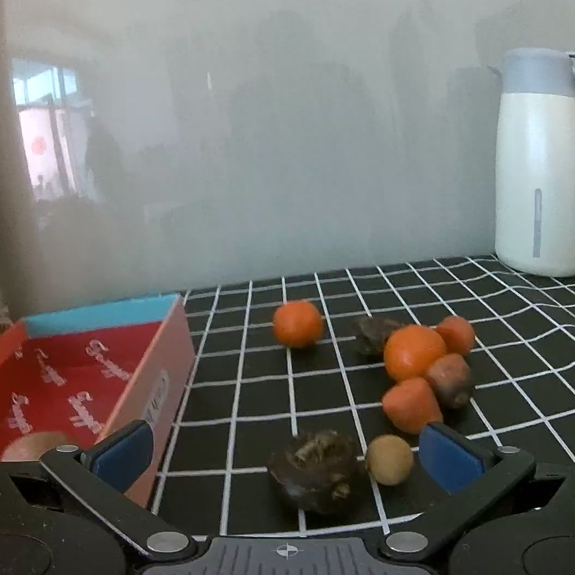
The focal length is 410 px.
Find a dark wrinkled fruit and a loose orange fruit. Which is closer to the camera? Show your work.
Dark wrinkled fruit: at (316, 471), depth ≈ 18.0 cm
Loose orange fruit: at (298, 323), depth ≈ 31.7 cm
Depths: 18.0 < 31.7
Closer to the camera: dark wrinkled fruit
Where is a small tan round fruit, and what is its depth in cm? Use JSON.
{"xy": [389, 461], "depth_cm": 18.7}
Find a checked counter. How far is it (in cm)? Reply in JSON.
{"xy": [561, 386], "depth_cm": 23.6}
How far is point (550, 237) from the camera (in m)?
0.375
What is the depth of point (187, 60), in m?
0.411
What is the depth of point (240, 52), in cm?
40.9
